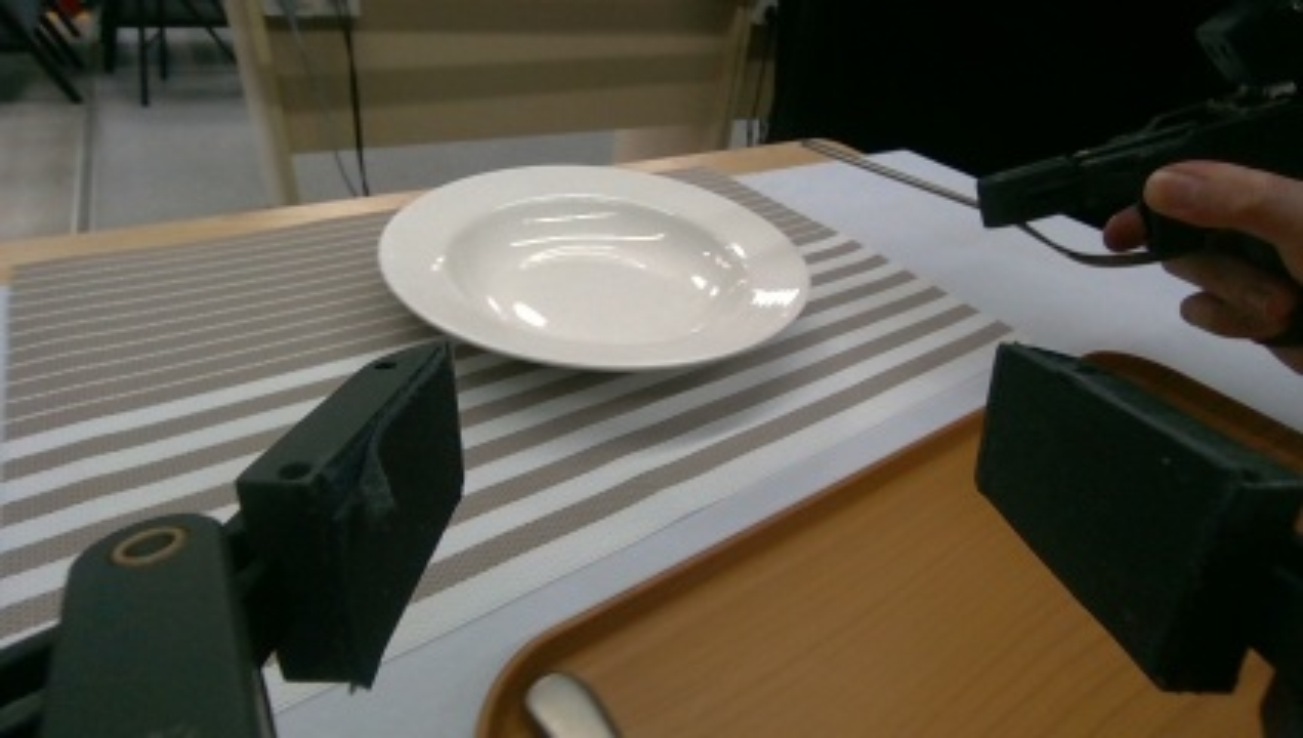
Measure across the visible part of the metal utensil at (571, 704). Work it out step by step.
Real span ≈ 2.1 cm
Opposite edges: (523, 704), (603, 704)
Span in the image = 603 − 523 = 80 px
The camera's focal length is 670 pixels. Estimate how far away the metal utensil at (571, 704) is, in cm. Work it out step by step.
Distance = focal length × real span / span in the image = 670 × 2.1 / 80 = 17.6 cm
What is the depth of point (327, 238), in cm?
39.0
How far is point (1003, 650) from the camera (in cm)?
21.0
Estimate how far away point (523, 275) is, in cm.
36.2
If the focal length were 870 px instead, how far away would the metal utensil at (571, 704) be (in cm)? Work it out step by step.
Distance = focal length × real span / span in the image = 870 × 2.1 / 80 = 22.8 cm
